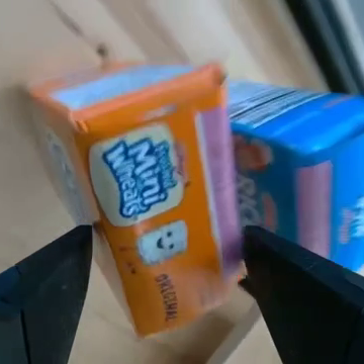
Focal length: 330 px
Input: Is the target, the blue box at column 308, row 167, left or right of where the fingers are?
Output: Right, I think.
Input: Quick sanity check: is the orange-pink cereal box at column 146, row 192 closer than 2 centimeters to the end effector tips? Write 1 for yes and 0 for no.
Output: 0
